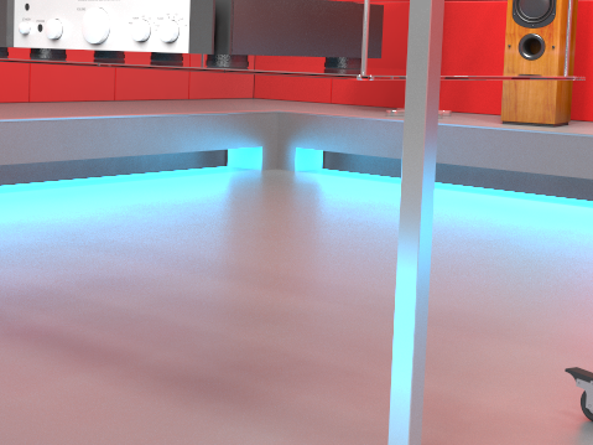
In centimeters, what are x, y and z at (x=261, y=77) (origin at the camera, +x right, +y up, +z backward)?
(-18, 76, -572)

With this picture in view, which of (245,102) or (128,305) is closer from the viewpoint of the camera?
(128,305)

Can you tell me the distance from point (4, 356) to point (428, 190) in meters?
0.91

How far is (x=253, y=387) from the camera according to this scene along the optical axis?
65.7 inches

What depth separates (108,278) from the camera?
7.78 ft

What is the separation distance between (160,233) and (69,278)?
0.63 meters

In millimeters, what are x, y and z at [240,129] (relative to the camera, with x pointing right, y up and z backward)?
(-228, 381, -4490)

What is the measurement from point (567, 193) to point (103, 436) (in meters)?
3.02

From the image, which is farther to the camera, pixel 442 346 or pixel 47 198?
pixel 47 198

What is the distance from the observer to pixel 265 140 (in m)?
4.63

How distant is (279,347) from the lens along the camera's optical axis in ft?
6.22

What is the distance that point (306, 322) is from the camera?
2.08 metres

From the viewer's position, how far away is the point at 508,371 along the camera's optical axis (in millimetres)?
1836

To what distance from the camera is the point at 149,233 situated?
9.70 ft

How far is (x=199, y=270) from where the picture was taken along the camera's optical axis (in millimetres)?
2502

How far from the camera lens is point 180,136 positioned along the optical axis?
4.21 metres

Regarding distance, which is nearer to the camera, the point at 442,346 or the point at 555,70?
the point at 442,346

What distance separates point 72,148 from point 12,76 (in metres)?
0.90

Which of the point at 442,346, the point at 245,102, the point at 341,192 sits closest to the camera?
the point at 442,346

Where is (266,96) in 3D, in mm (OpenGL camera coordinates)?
(-155, 659, -5714)

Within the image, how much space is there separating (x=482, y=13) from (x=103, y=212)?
91.9 inches

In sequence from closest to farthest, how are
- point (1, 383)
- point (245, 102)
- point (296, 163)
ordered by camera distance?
point (1, 383), point (296, 163), point (245, 102)

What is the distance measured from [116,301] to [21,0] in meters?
0.79
